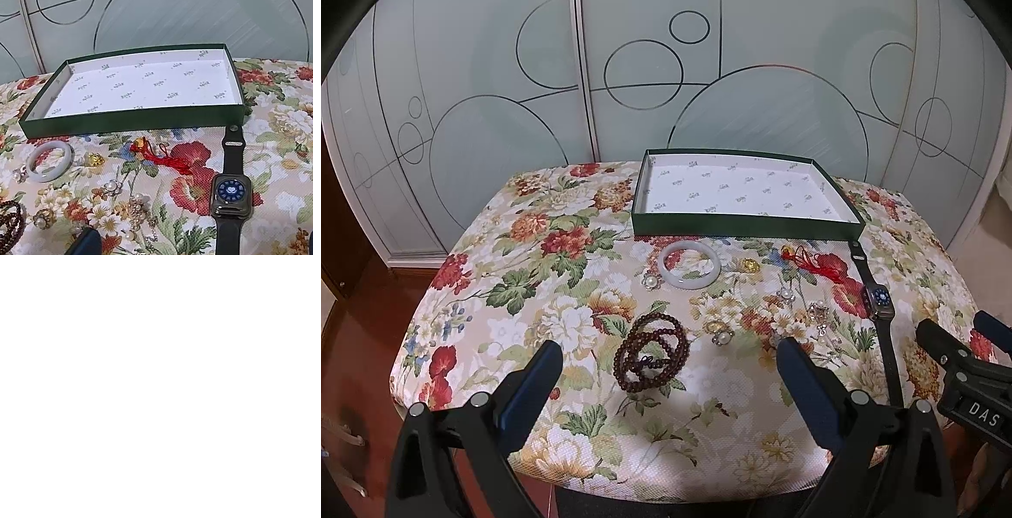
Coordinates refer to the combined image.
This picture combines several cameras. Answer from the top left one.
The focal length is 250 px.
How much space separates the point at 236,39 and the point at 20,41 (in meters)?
0.524

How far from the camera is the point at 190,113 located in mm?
310

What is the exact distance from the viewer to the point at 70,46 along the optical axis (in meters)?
0.555

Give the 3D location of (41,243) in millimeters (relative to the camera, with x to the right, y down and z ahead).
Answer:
(-128, 115, 226)

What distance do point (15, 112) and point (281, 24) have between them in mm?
572

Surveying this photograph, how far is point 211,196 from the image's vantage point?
8.91 inches

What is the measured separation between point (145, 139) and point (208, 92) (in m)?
0.135

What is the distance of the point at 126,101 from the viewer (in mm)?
397

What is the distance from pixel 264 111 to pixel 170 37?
0.281 meters

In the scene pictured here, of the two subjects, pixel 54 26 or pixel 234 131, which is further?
pixel 54 26

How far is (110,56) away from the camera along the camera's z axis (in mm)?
490

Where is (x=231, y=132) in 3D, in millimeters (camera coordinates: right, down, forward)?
(94, 5, 306)

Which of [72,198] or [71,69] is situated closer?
[72,198]

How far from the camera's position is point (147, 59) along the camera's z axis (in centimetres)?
48.6

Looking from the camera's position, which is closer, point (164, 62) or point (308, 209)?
point (308, 209)

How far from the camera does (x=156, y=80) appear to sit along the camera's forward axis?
0.437 meters

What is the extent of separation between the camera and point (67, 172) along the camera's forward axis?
0.299m
